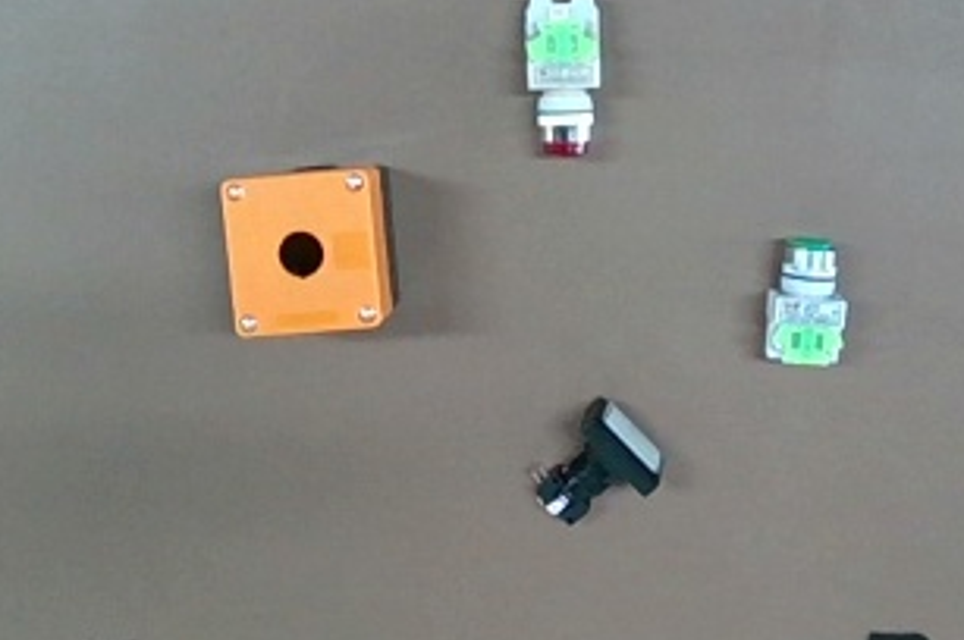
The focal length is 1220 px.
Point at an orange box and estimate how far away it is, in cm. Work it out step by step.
Position in the image: (306, 233)
Edge pixels: (227, 257), (390, 245)
Apparent size = √((390 - 227)² + (257 - 245)²) = 163 px
True size ≈ 7.8 cm
Depth = focal length · true size / apparent size = 1220 · 7.8 / 163 = 58.4 cm
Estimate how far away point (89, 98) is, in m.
0.639
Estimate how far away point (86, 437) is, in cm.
65.6
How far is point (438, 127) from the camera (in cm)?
64.3
